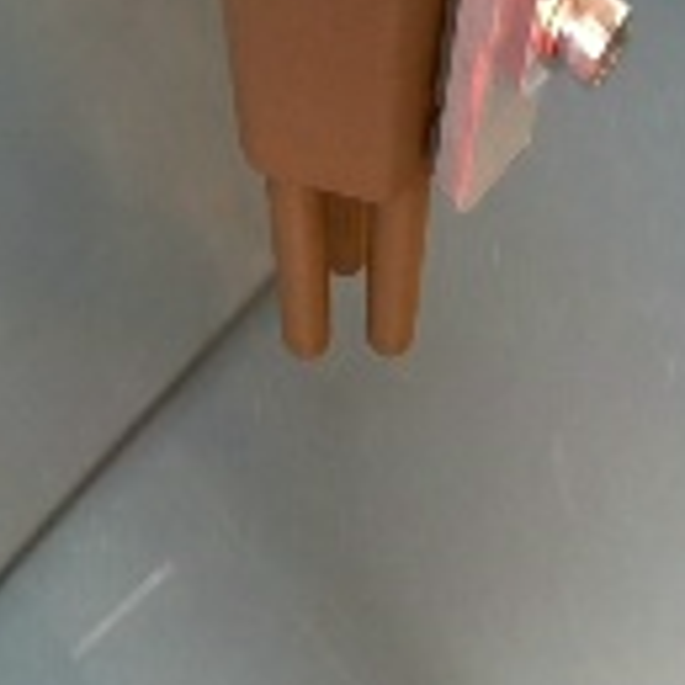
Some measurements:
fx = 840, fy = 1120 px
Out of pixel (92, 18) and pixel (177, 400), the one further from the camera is pixel (177, 400).
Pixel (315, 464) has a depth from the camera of 24 cm.
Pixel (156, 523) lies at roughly 23 cm from the camera.
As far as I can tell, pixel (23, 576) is 23 cm from the camera.
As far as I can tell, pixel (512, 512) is 24 cm from the camera.
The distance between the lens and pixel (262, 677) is 22 cm.
